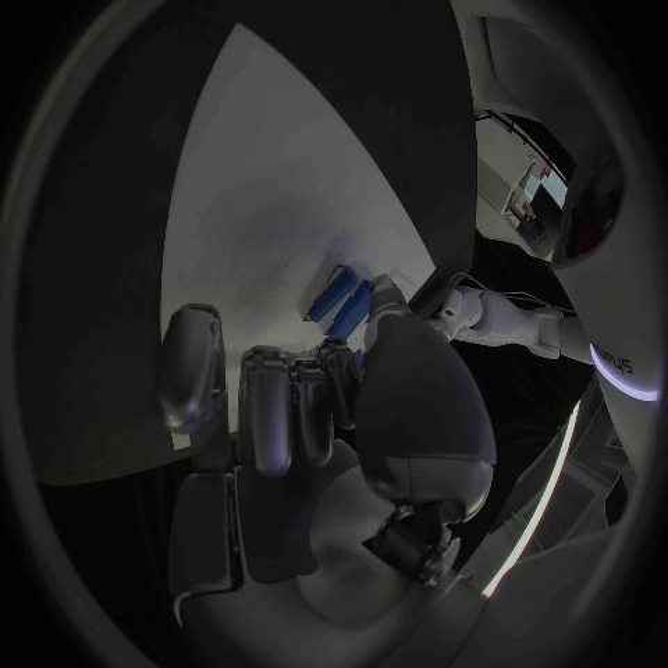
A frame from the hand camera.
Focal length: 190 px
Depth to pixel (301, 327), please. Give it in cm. Approximately 20.2 cm.
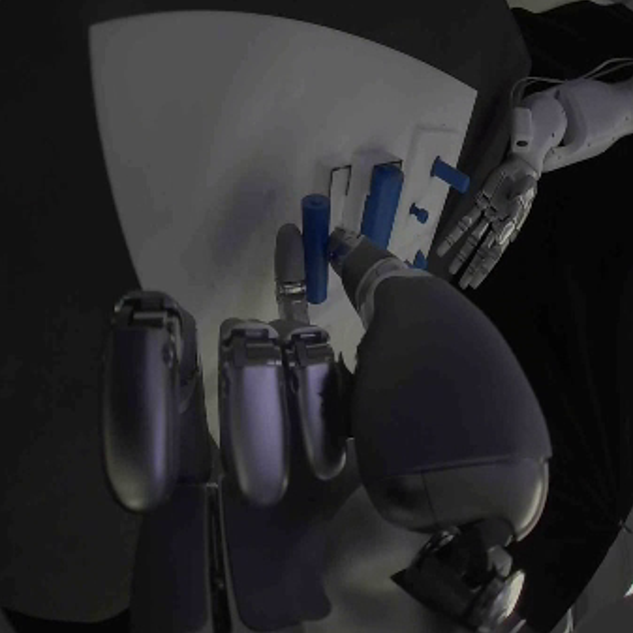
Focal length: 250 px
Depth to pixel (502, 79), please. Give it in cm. Approximately 28.3 cm.
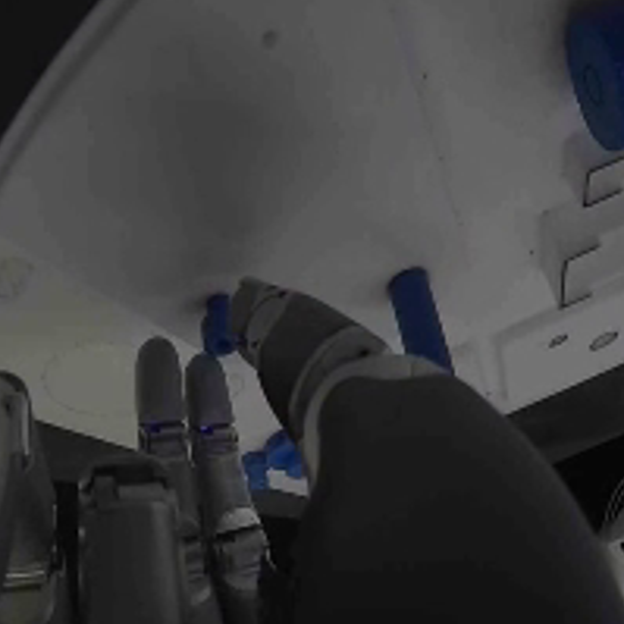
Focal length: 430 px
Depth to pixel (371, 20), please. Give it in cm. Approximately 9.1 cm.
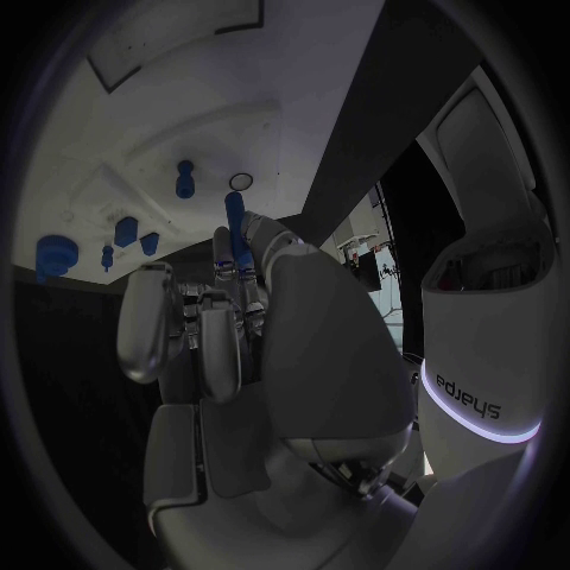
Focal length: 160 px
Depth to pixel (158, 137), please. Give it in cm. Approximately 6.5 cm.
